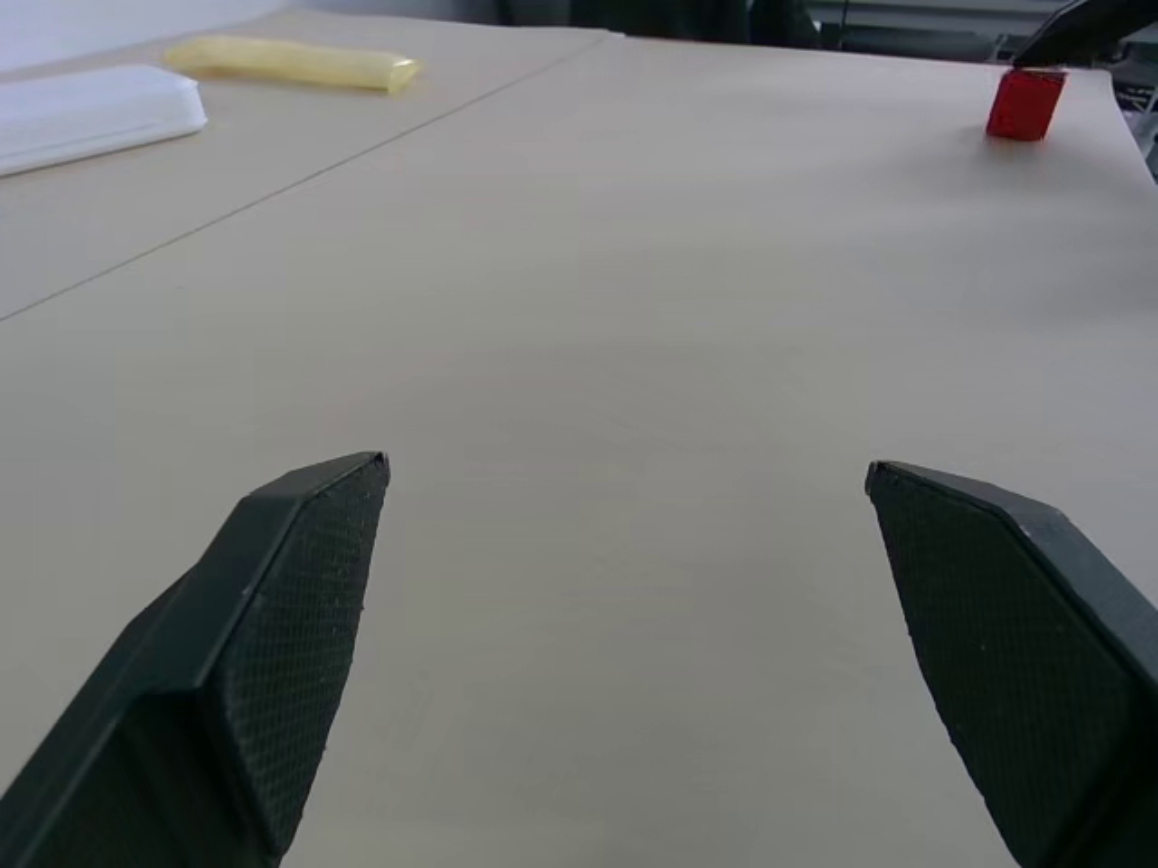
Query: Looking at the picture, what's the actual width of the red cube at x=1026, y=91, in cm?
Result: 3.3 centimetres
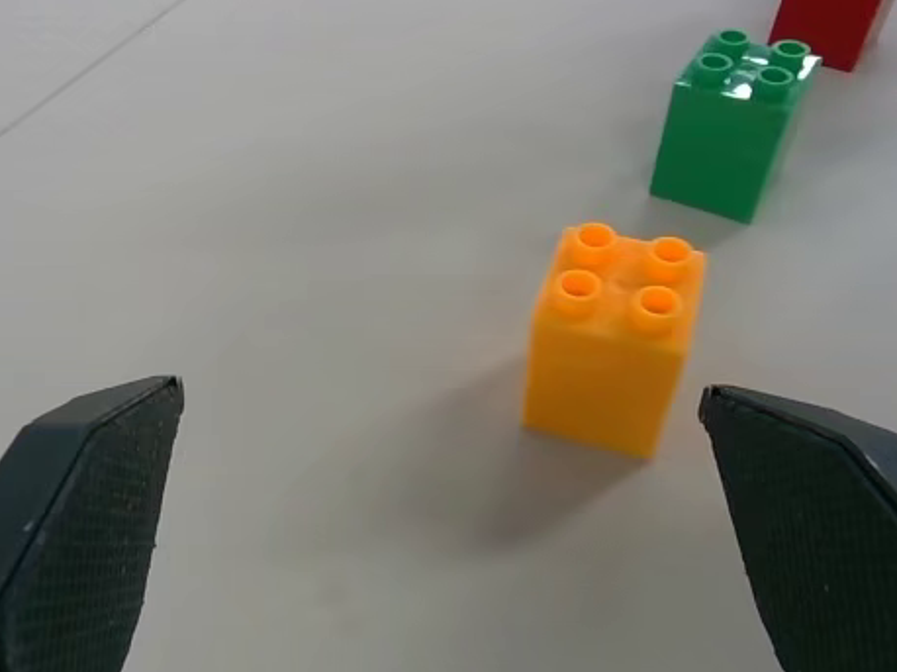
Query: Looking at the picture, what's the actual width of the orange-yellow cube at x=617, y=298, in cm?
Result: 3.0 centimetres
